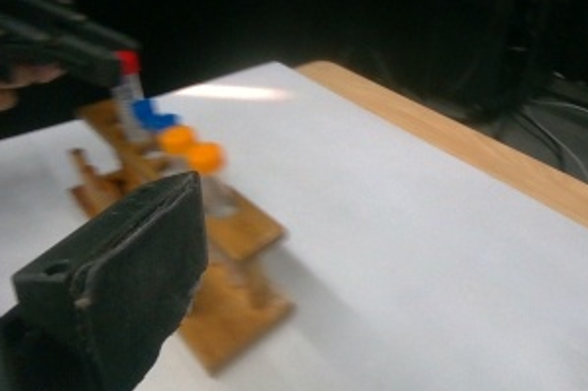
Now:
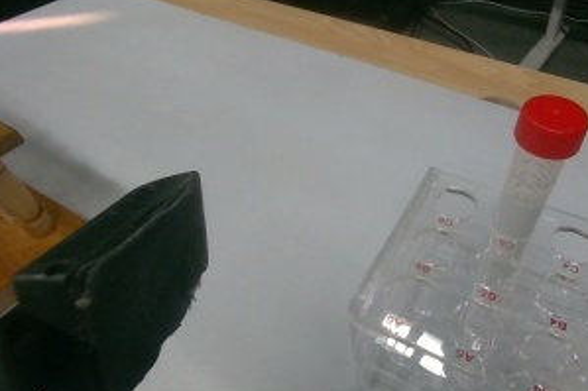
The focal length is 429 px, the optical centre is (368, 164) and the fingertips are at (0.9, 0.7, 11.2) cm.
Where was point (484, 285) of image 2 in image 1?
out of view
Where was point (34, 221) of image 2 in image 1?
[258, 296]
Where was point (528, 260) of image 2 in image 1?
out of view
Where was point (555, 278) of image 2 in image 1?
out of view
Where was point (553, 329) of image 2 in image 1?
out of view
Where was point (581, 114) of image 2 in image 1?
out of view
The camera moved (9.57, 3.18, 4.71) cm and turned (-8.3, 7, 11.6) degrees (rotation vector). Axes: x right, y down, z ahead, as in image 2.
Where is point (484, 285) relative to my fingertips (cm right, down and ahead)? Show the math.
Same point in image 1: out of view, so can't triangulate
Depth: about 15.5 cm
Right of the camera = (x - centre x) * depth / focal length = (484 - 368) * 15.5 / 429 = 4.2 cm
Down from the camera = (y - centre y) * depth / focal length = (285 - 164) * 15.5 / 429 = 4.4 cm
From the fingertips = (right, down, depth) - fingertips = (4.2, 4.4, 15.5) - (0.9, 0.7, 11.2) = (3.3, 3.7, 4.3) cm
If I closed now, would that point be between the fingertips? no
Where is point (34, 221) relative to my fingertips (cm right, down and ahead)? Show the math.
Same point in image 1: (258, 296)
Lens distortion: small
Without the rotation = (258, 296) rotated by (8.3, -7, -11.6) degrees = (229, 259)
Parallax in x = 229 - 34 = 195 px
Pixels from centre = 229 - 368 = -139 px
Depth = (focal length * move right - pixels from centre * move ahead) / parallax = (429 * 9.57 - (-139) * 4.71) / 195 = (4105.53 - (-654.69)) / 195 = 4760.22 / 195 = 24.4 cm
Right of the camera: about -19.2 cm
Down from the camera: about 3.3 cm
From the fingertips = (right, down, depth) - fingertips = (-19.2, 3.3, 24.4) - (0.9, 0.7, 11.2) = (-20.1, 2.6, 13.2) cm
If I closed now, would that point be between the fingertips? no
